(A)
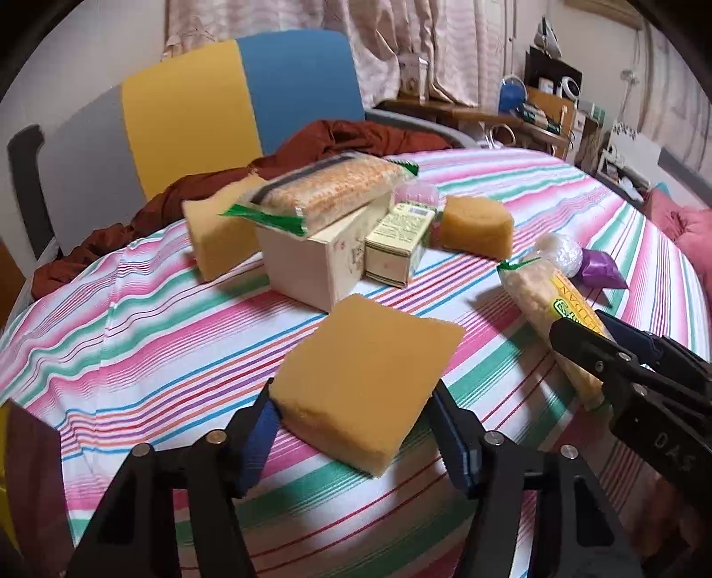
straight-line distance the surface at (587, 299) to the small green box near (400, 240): 17.0 centimeters.
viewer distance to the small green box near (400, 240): 16.5 centimeters.
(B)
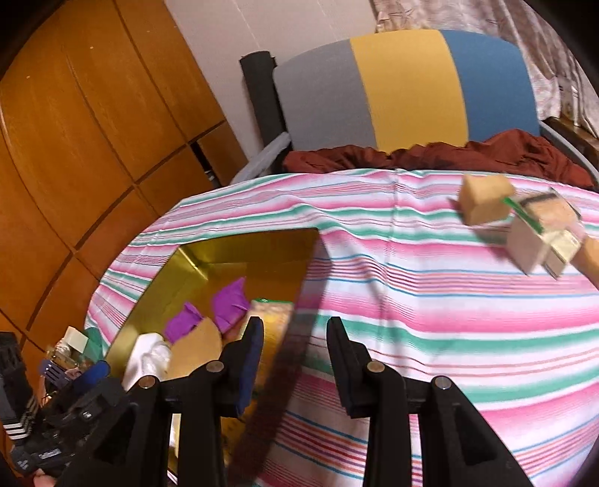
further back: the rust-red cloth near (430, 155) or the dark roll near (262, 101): The dark roll.
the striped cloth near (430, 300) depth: 19.3 centimeters.
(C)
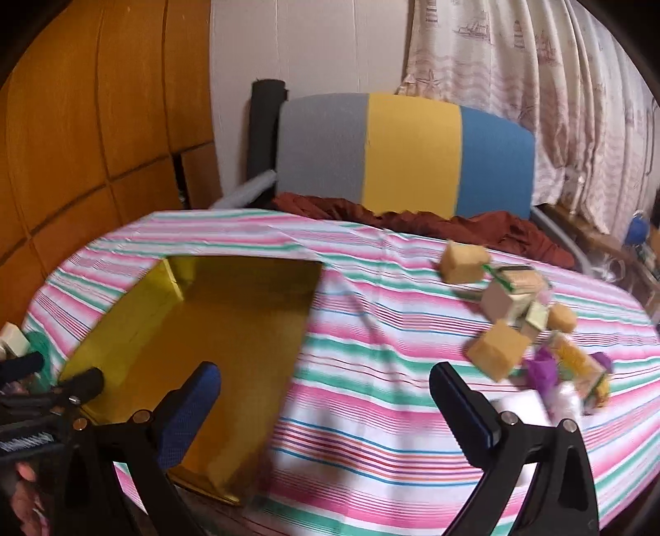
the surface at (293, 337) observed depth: 28.6 centimeters.
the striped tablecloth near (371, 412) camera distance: 20.6 centimeters.
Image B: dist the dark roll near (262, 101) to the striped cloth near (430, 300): 113.9 centimeters.
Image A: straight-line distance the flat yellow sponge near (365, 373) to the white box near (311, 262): 6.8 centimeters.
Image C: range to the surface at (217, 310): 32.4 centimeters.
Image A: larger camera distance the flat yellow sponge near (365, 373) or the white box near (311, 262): The white box.
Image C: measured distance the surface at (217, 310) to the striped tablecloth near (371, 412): 23.6 centimeters.
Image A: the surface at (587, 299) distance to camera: 16.7 centimeters.
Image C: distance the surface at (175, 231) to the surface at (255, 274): 35.7 centimeters.
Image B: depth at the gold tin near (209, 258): 37.4 centimeters.
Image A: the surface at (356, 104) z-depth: 73.8 centimeters.
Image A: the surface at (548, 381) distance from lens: 12.5 centimeters.
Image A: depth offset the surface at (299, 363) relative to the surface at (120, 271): -10.4 centimeters.
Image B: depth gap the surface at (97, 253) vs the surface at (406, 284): 43.3 centimeters.
